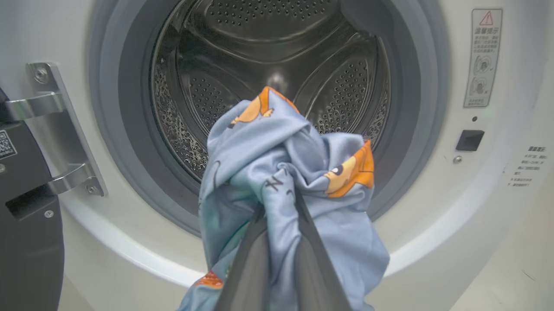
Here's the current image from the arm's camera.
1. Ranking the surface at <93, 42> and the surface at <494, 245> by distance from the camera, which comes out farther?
surface at <494, 245>
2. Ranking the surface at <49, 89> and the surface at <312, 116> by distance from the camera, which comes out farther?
surface at <312, 116>
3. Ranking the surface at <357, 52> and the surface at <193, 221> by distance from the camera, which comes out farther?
surface at <357, 52>
